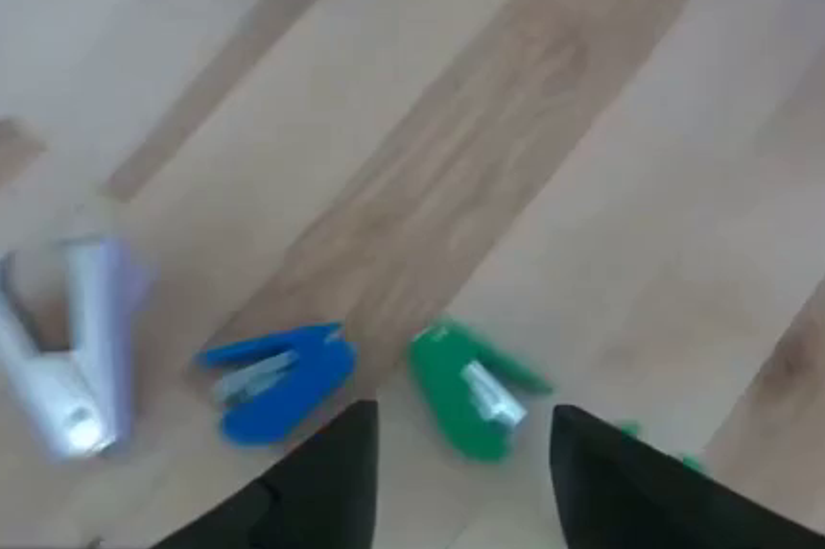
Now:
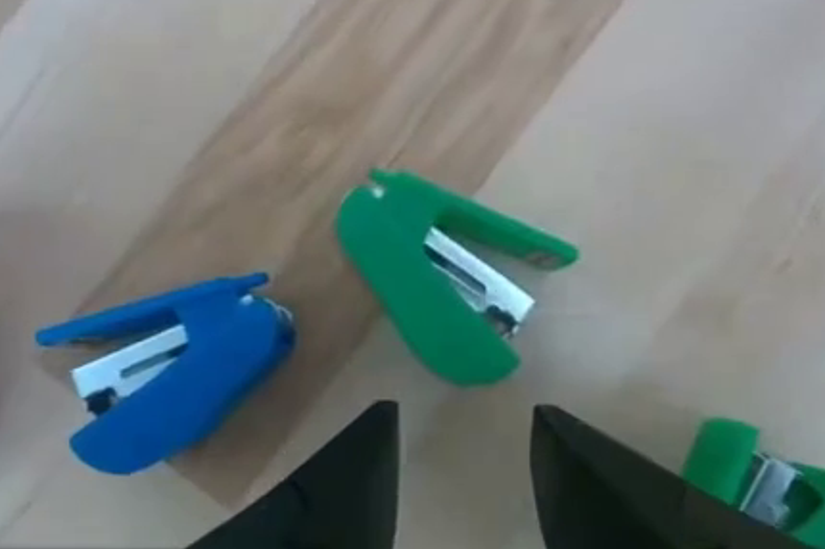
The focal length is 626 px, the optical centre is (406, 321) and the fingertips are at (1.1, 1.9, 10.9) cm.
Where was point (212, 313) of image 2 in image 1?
[309, 345]
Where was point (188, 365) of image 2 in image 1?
[294, 378]
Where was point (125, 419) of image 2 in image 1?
[251, 410]
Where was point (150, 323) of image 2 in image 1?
[271, 349]
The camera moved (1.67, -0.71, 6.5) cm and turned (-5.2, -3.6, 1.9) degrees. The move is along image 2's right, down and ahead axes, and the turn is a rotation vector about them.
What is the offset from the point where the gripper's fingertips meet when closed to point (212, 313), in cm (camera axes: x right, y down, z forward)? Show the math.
Match in image 1: (309, 345)
Lens distortion: small
Without the rotation = (309, 345) rotated by (5.2, 3.6, -1.9) degrees = (349, 291)
Disparity in x = 349 − 212 = 137 px
Pixels from centre = 349 − 406 = -57 px
Depth = (focal length × move right − pixels from centre × move ahead) ÷ disparity = (626 × 1.67 − (-57) × 6.5) ÷ 137 = (1045.42 − (-370.5)) ÷ 137 = 1415.92 ÷ 137 = 10.3 cm
Right of the camera = (x − centre x) × depth ÷ focal length = (212 − 406) × 10.3 ÷ 626 = -3.2 cm
Down from the camera = (y − centre y) × depth ÷ focal length = (313 − 321) × 10.3 ÷ 626 = -0.1 cm
Offset = (right, down, depth) − fingertips = (-3.2, -0.1, 10.3) − (1.1, 1.9, 10.9) = (-4.3, -2.0, -0.6) cm
Between the fingers? no
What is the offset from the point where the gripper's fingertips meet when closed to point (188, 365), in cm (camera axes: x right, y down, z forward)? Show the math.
Match in image 1: (294, 378)
Lens distortion: small
Without the rotation = (294, 378) rotated by (5.2, 3.6, -1.9) degrees = (336, 324)
Disparity in x = 336 − 188 = 148 px
Pixels from centre = 336 − 406 = -70 px
Depth = (focal length × move right − pixels from centre × move ahead) ÷ disparity = (626 × 1.67 − (-70) × 6.5) ÷ 148 = (1045.42 − (-455)) ÷ 148 = 1500.42 ÷ 148 = 10.1 cm
Right of the camera = (x − centre x) × depth ÷ focal length = (188 − 406) × 10.1 ÷ 626 = -3.5 cm
Down from the camera = (y − centre y) × depth ÷ focal length = (365 − 321) × 10.1 ÷ 626 = 0.7 cm
Offset = (right, down, depth) − fingertips = (-3.5, 0.7, 10.1) − (1.1, 1.9, 10.9) = (-4.6, -1.2, -0.8) cm
Between the fingers? maybe
